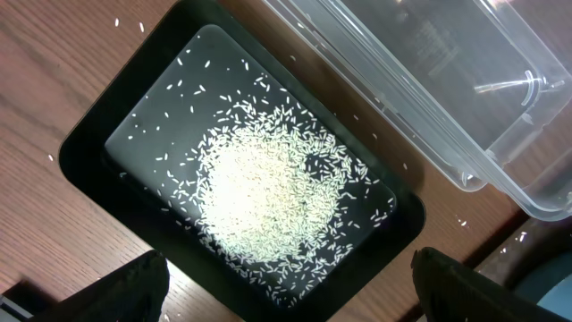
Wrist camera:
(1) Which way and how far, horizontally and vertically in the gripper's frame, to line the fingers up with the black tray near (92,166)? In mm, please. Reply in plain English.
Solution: Shift 177 mm left and 47 mm down.
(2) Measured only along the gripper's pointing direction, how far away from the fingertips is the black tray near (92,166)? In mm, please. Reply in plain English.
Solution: Looks like 161 mm.
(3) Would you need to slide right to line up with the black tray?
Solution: no
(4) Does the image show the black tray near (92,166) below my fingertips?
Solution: No.
